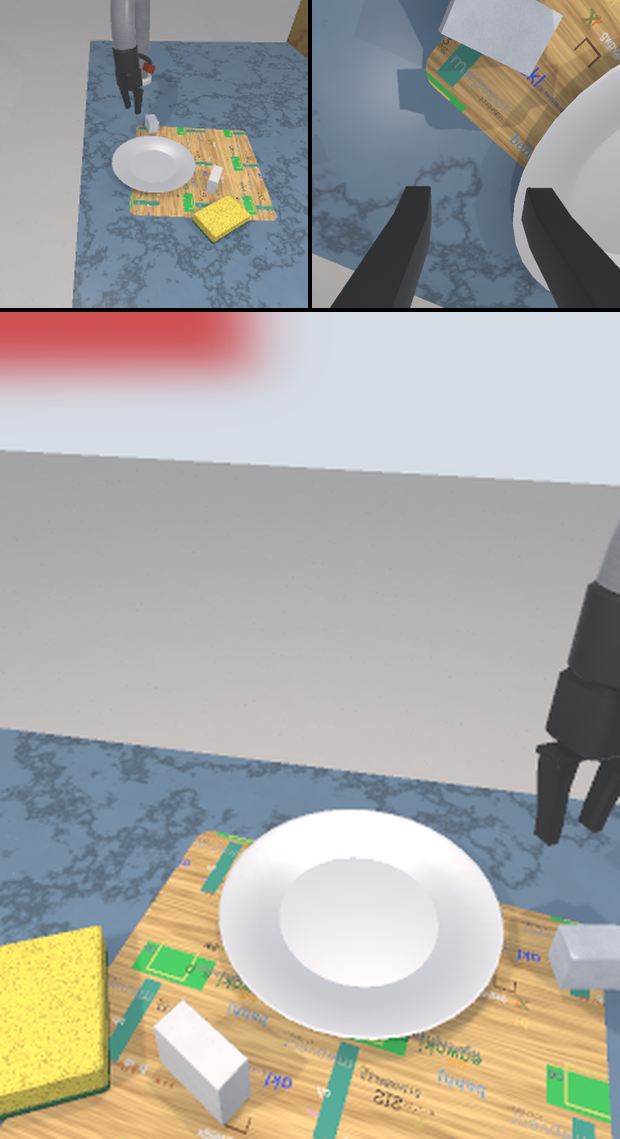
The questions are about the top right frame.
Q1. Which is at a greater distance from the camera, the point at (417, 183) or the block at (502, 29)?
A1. Looks like the point at (417, 183).

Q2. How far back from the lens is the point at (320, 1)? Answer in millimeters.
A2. I'd say 152 mm.

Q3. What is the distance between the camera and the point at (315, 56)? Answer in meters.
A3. That's 0.163 m.

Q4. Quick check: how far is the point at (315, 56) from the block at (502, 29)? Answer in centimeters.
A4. Best guess: 10.9 cm.

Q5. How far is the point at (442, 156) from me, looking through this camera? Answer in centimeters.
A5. I'd say 20.1 cm.

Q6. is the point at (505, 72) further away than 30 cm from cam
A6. No

